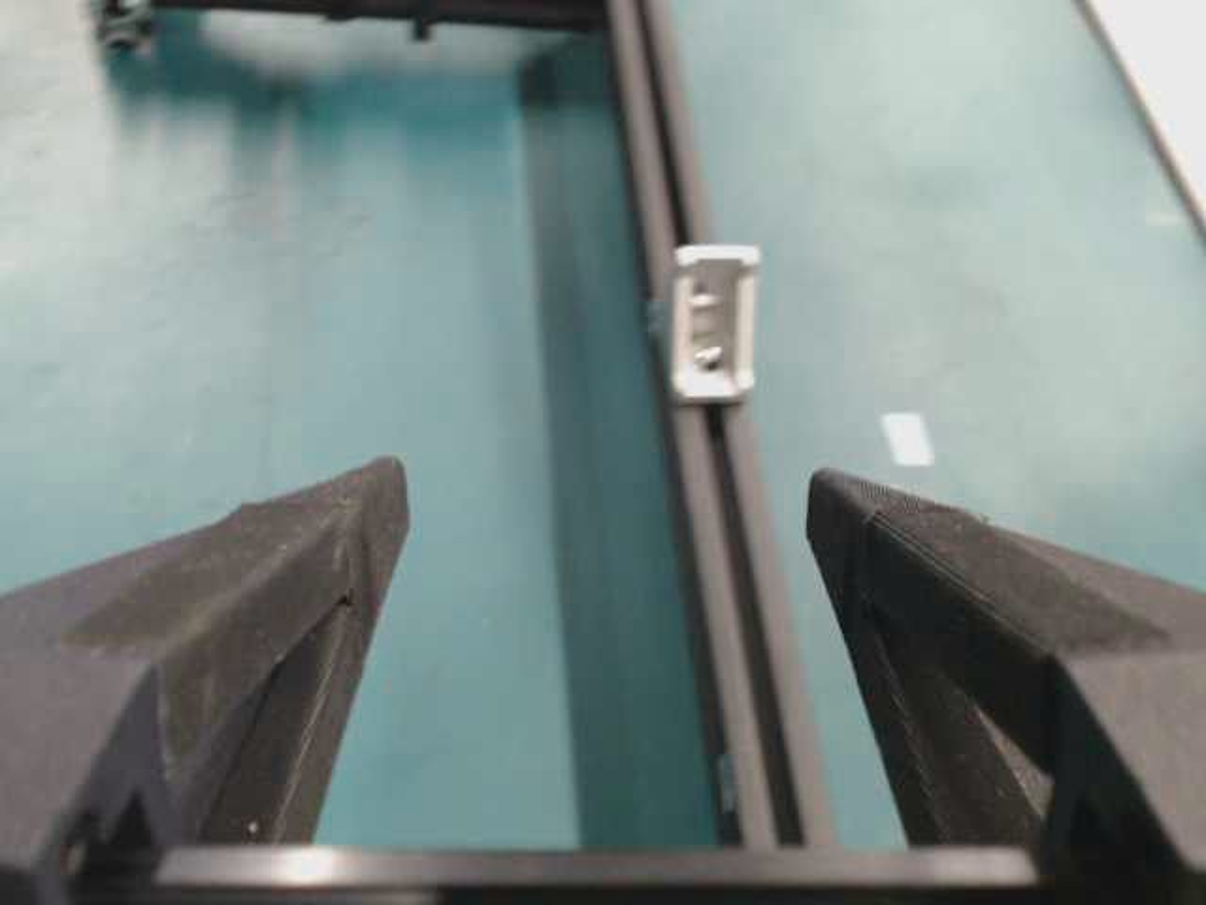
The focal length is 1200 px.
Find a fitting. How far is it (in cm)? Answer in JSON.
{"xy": [715, 321], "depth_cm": 30.8}
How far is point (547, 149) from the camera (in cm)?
39.9
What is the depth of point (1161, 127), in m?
0.446
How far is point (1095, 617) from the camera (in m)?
0.100
